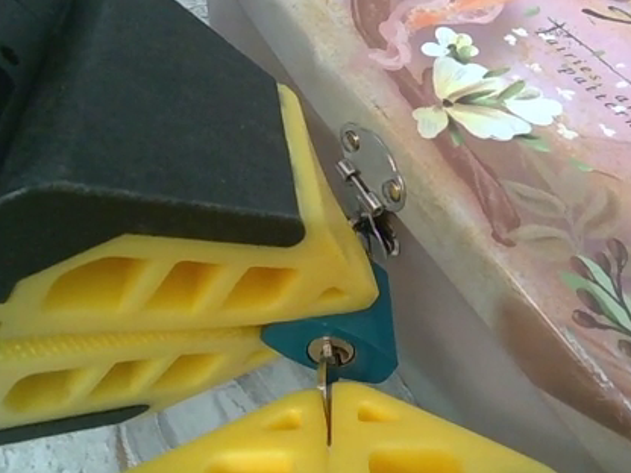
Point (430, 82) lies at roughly 12 cm from the camera.
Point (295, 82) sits 15 cm from the camera.
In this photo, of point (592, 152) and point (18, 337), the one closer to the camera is point (18, 337).
